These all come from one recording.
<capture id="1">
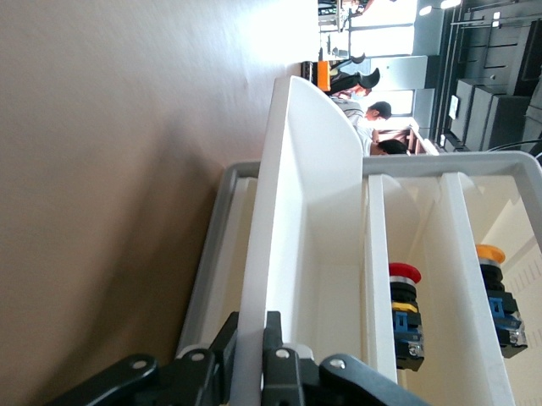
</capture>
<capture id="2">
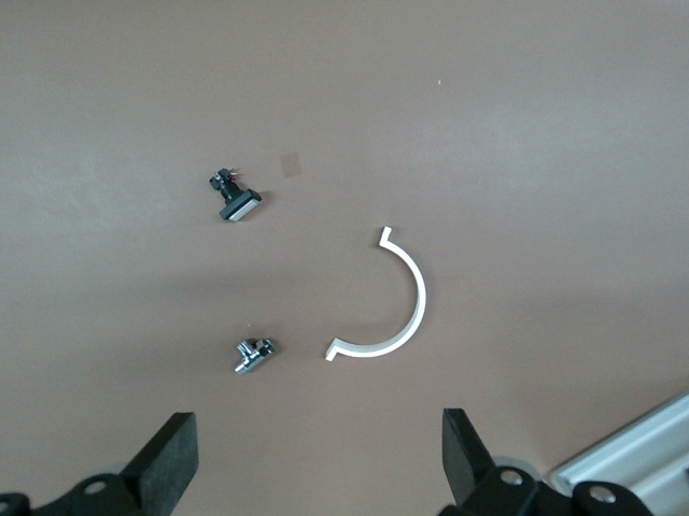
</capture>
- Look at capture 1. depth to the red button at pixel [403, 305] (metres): 0.249
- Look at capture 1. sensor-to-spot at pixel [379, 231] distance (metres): 0.281
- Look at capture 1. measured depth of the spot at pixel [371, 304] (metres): 0.250
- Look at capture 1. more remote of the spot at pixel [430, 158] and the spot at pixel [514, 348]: spot at pixel [430, 158]
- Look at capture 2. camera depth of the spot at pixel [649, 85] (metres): 0.514
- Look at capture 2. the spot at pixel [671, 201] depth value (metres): 0.532
